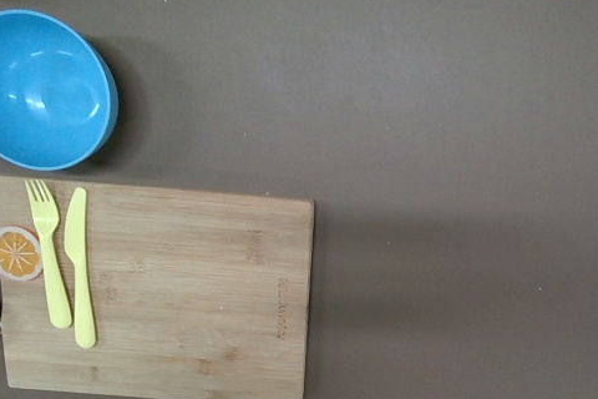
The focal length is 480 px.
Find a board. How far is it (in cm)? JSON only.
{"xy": [178, 291], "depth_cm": 50.9}
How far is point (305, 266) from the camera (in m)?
0.50
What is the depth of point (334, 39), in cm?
46.5
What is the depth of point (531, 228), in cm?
51.4
